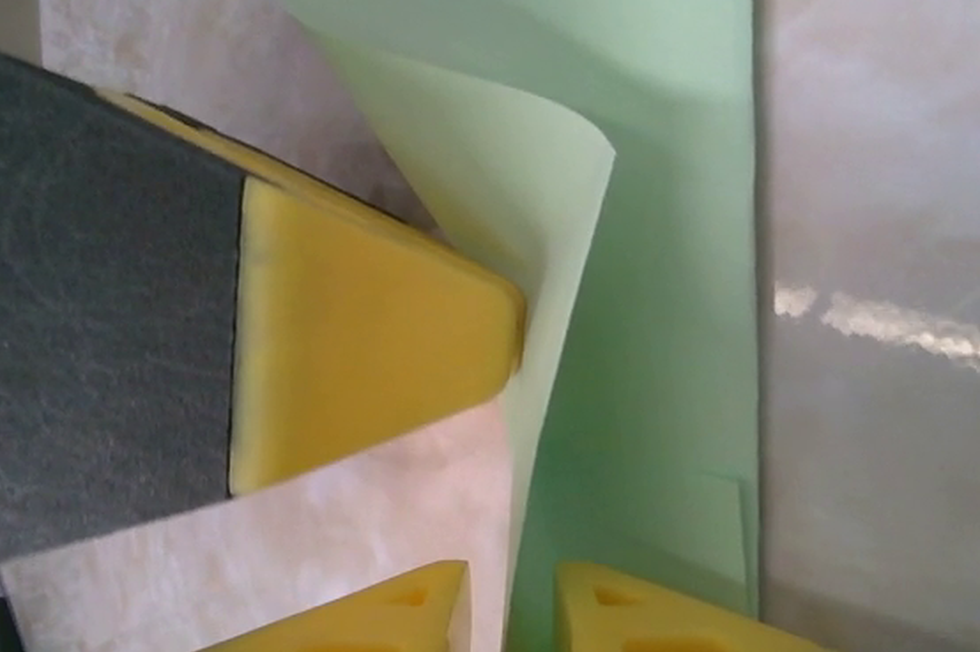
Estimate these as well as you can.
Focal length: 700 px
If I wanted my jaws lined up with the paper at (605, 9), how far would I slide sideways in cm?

1.4 centimeters right

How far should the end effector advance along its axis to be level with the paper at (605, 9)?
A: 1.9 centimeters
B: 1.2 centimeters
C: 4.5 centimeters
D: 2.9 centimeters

C

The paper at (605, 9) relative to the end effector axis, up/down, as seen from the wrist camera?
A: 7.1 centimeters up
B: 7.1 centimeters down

A

